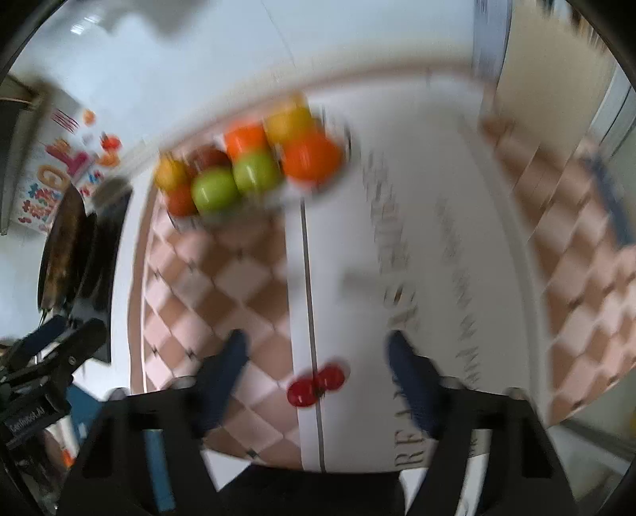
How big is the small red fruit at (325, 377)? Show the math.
True size ≈ 2.7 cm
Opposite edges: (314, 379), (345, 375)
Size in pixels = √((345 - 314)² + (379 - 375)²) = 31 px
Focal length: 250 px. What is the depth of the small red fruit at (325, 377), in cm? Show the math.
Distance = focal length × true size / size in pixels = 250 × 2.7 / 31 = 21.8 cm
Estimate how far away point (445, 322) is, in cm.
19.9
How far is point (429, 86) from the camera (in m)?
0.27
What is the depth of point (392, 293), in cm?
22.1
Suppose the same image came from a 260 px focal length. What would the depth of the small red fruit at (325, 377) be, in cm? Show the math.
Distance = focal length × true size / size in pixels = 260 × 2.7 / 31 = 22.6 cm
